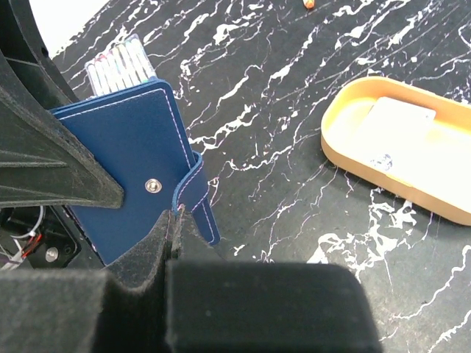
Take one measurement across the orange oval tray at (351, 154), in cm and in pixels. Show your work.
Physical span ≈ 11.3 cm
Edge pixels: (403, 198), (436, 94)
Apparent span = √((436 - 403)² + (198 - 94)²) = 109 px
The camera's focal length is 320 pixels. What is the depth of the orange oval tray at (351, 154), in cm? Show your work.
Distance from the camera = focal length × physical span / apparent span = 320 × 11.3 / 109 = 33.2 cm
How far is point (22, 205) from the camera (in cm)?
16.0
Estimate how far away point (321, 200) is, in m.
0.357
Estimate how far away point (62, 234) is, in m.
0.446
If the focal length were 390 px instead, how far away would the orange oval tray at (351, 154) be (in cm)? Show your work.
Distance from the camera = focal length × physical span / apparent span = 390 × 11.3 / 109 = 40.4 cm
